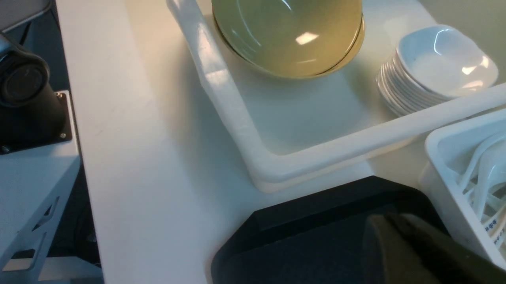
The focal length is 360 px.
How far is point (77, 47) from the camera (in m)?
0.565
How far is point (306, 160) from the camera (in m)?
0.347
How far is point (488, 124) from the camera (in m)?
0.462
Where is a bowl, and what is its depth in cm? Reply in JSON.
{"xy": [292, 36], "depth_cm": 58.0}
